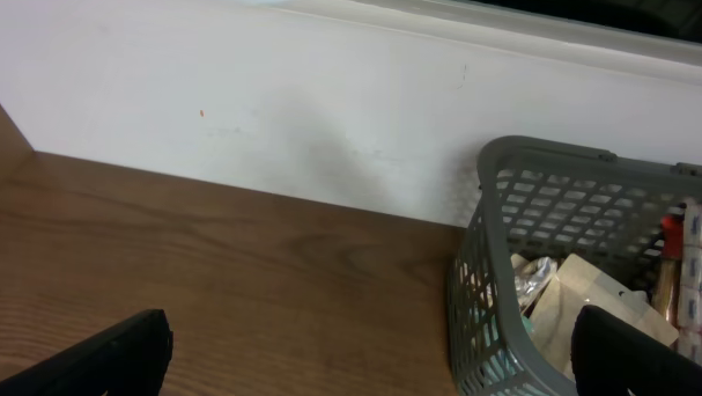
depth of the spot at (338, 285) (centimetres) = 61.4
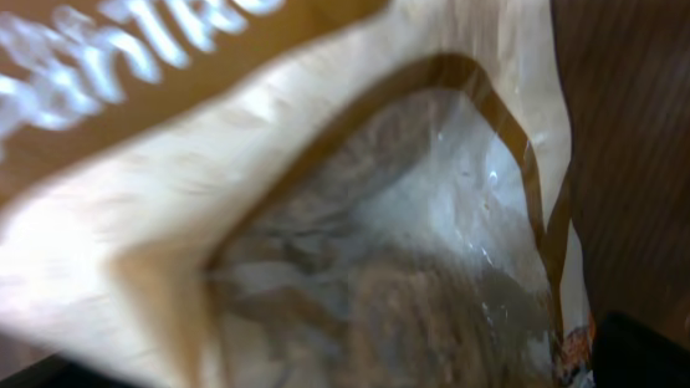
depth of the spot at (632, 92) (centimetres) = 9.4
